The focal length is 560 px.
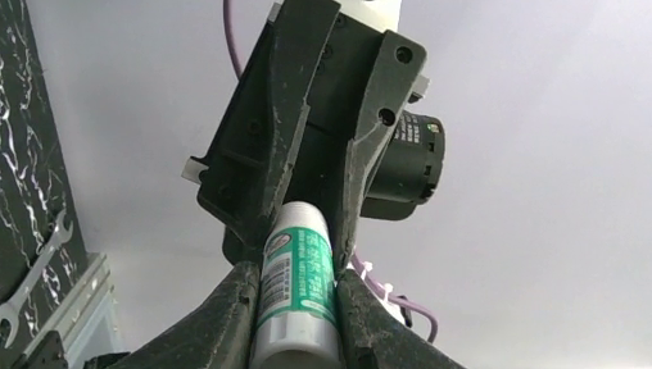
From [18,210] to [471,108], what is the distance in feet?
1.943

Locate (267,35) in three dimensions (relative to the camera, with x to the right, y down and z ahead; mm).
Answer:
(-25, -64, 239)

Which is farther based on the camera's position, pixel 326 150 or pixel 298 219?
pixel 326 150

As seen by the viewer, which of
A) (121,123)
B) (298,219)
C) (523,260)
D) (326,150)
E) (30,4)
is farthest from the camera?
(523,260)

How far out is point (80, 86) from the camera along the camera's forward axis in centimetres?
76.1

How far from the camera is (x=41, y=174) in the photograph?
708mm

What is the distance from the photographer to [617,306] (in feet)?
2.960

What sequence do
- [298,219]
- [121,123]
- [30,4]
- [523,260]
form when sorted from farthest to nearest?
1. [523,260]
2. [121,123]
3. [30,4]
4. [298,219]

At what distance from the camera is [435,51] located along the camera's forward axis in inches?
28.83

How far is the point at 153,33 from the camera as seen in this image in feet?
2.454

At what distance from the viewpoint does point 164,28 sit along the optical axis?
747mm

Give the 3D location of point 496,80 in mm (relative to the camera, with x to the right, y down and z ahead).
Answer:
(225, -138, 748)

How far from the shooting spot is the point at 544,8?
71.2cm

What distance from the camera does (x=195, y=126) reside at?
79.7cm

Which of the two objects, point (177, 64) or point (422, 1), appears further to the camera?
point (177, 64)

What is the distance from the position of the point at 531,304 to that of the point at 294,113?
0.807 metres

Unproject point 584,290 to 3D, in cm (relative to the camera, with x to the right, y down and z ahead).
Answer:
(41.1, 16.9, 88.9)

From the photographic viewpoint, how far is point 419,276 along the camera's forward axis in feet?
2.871

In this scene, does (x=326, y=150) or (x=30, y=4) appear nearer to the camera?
(x=326, y=150)

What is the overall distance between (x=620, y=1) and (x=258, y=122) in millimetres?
651

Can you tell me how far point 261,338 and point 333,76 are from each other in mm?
158

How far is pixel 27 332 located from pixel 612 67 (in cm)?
81.3

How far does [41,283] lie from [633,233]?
84.1 centimetres
